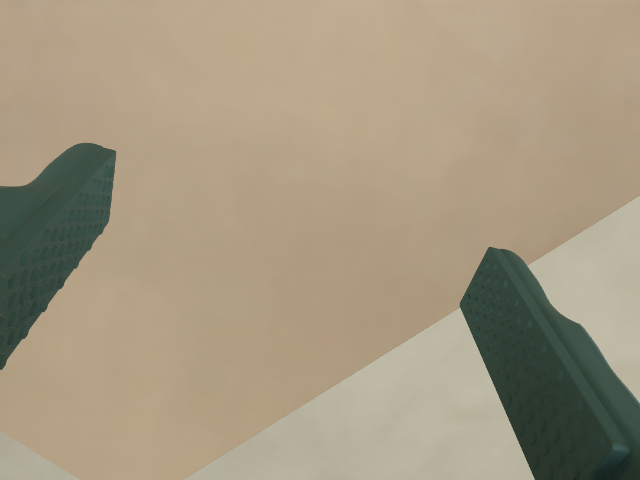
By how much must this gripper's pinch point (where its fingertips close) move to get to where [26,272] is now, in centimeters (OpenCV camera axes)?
(-4.8, 0.7, -5.4)

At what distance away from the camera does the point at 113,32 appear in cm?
23.3

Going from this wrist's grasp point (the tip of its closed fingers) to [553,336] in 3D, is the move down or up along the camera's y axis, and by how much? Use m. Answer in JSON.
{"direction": "down", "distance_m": 0.023}

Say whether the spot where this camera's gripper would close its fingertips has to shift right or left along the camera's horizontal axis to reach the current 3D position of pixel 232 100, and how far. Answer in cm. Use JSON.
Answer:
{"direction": "left", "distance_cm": 3.7}

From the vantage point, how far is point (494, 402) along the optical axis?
4.676 ft

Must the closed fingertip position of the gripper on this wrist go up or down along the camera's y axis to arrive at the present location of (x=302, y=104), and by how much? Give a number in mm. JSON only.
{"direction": "up", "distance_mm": 64}

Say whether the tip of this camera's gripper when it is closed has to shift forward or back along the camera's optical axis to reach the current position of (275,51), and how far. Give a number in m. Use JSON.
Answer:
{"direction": "forward", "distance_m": 0.092}

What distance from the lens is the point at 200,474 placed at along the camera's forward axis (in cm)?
154.0

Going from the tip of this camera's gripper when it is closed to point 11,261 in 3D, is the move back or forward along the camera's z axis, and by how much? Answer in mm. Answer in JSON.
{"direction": "back", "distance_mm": 60}

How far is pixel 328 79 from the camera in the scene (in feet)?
0.803

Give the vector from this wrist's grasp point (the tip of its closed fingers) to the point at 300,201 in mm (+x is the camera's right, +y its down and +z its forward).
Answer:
(-6, -19, 128)

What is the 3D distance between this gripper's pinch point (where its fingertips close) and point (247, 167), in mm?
128

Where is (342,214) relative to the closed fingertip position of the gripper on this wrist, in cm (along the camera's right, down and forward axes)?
(1.7, -1.2, 13.2)

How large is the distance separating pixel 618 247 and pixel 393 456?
84.5 cm

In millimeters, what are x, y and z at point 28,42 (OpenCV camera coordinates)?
(-132, -90, 234)

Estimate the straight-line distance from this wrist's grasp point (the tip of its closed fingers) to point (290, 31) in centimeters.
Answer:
12.9

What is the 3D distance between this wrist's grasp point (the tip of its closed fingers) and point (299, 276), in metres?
0.152

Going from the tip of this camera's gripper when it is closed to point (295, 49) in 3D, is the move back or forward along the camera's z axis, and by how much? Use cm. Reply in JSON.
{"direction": "forward", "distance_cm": 9.2}

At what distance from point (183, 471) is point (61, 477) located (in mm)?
1443

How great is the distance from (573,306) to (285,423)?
2.691 feet
